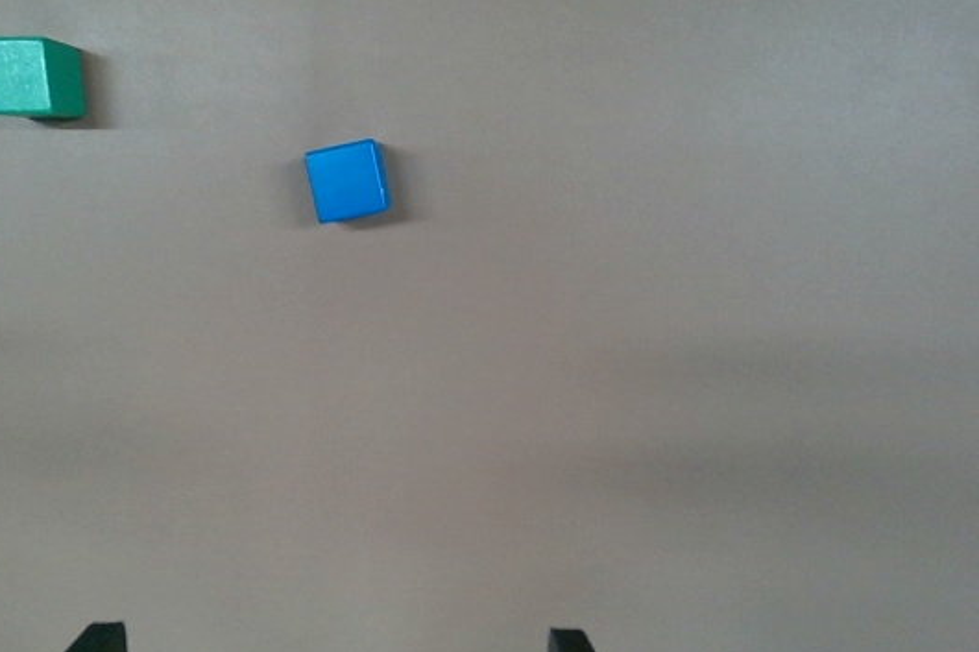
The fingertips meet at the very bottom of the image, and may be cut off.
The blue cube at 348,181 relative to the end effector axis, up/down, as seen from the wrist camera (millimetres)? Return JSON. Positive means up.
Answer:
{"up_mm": 159}
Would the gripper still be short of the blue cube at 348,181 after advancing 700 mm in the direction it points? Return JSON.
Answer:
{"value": false}
